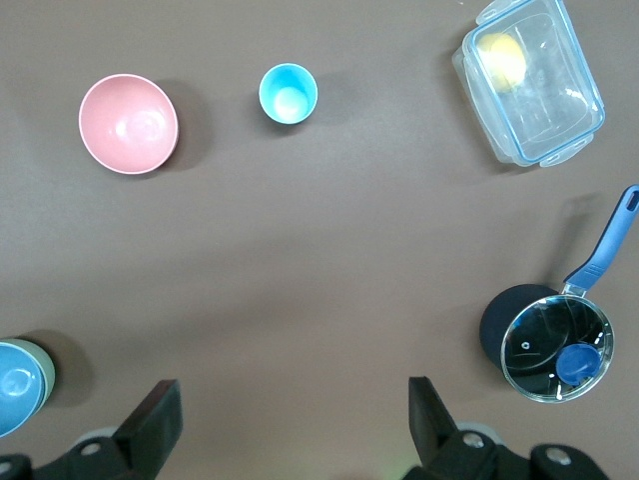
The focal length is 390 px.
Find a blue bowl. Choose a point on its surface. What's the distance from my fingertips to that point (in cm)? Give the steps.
Where the fingertips would meet: at (296, 382), depth ≈ 16.4 cm
Blue bowl: at (287, 87), depth ≈ 55.7 cm
Forward = object depth − fingertip depth = 55.7 − 16.4 = 39.3 cm
Right of the fingertips ≈ -4.0 cm
Down from the fingertips ≈ -28.2 cm
Straight-line distance = √(forward² + right² + down²) = √(39.3² + (-4.0)² + (-28.2)²) = 48.5 cm
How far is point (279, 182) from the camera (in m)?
0.594
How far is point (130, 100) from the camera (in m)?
0.547
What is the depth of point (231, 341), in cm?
63.5
